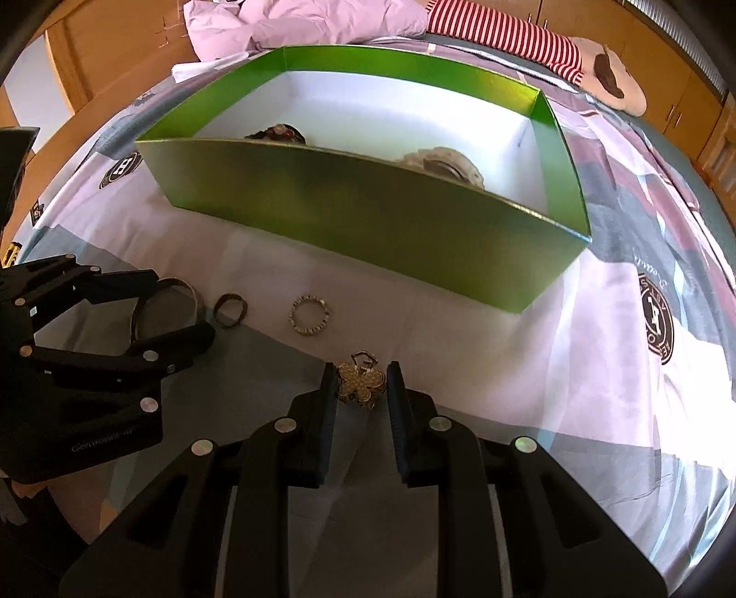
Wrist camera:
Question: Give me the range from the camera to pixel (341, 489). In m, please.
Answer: The z-distance from the camera to pixel (341, 489) is 0.109 m.

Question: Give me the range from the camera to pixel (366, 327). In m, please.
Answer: The z-distance from the camera to pixel (366, 327) is 0.145 m.

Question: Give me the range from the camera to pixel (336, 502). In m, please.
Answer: The z-distance from the camera to pixel (336, 502) is 0.106 m.

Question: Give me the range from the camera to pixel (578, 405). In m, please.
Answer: The z-distance from the camera to pixel (578, 405) is 0.121 m.

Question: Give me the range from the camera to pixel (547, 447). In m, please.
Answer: The z-distance from the camera to pixel (547, 447) is 0.113 m.

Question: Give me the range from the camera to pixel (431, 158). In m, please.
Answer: The z-distance from the camera to pixel (431, 158) is 0.159 m.

